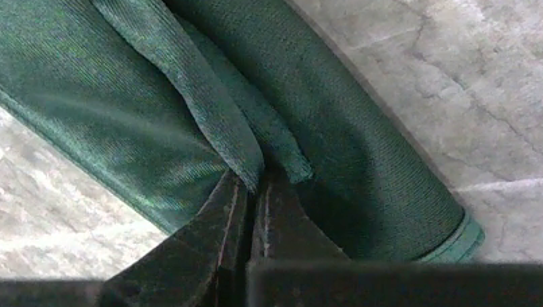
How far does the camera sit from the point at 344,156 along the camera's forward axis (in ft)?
0.451

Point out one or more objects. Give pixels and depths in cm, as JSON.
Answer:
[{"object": "napkin", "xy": [38, 18], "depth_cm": 14.6}]

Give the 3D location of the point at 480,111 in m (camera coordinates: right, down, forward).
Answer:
(0.046, -0.009, 0.127)

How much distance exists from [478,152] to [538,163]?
0.013m

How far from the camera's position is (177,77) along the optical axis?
0.136 meters

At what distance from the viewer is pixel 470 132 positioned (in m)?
0.131

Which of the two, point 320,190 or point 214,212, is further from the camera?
point 320,190

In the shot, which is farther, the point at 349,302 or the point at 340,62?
the point at 340,62

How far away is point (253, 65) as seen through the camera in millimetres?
132

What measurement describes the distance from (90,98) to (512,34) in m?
0.105

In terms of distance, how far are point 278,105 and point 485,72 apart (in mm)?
47

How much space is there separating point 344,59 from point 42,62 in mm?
80

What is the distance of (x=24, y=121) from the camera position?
7.03 inches

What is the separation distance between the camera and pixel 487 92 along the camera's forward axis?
123mm

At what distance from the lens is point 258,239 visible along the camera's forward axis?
10.0 centimetres

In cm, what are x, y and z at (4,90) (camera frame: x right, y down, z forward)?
(-7.8, -1.8, 17.0)

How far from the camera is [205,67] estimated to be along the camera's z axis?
0.441 feet

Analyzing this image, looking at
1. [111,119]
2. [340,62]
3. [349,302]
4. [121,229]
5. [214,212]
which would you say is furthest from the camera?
[121,229]
